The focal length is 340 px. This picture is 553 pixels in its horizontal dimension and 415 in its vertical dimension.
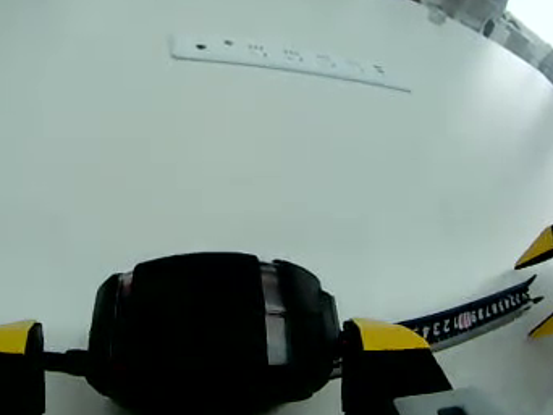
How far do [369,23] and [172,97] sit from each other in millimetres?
462

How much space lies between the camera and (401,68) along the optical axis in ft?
1.463

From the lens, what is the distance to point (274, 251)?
0.201 m

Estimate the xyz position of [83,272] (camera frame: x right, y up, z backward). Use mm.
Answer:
(-97, -36, -154)

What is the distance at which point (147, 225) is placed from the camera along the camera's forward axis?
0.184 m

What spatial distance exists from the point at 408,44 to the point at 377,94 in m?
0.271

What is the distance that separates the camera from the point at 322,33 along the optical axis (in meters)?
0.437

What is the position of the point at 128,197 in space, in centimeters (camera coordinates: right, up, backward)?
(-8.7, 0.4, -18.9)

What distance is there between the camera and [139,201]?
191 mm

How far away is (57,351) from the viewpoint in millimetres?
127

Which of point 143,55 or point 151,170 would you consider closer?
point 151,170

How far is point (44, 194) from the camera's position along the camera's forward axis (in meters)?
0.170

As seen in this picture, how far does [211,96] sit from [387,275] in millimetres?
196

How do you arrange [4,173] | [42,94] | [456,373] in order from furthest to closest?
[42,94] > [456,373] > [4,173]

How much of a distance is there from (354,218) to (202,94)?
0.157 m

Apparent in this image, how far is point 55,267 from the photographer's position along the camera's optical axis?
0.491ft

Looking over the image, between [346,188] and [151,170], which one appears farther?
[346,188]
